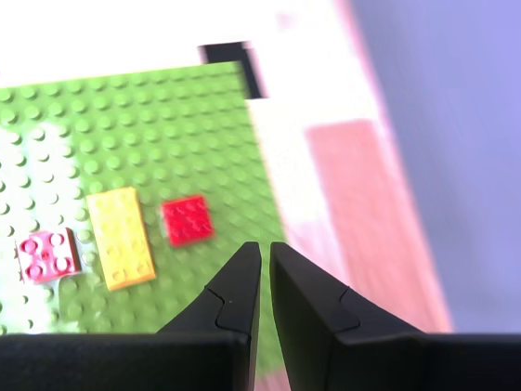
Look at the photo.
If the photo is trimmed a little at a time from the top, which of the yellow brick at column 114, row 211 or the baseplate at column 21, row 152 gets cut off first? The baseplate
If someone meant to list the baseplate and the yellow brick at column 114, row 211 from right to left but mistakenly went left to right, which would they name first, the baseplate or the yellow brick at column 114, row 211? The baseplate
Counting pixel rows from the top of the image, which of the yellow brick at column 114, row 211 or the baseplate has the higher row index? The yellow brick
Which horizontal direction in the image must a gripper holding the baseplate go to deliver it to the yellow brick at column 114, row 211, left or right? Right
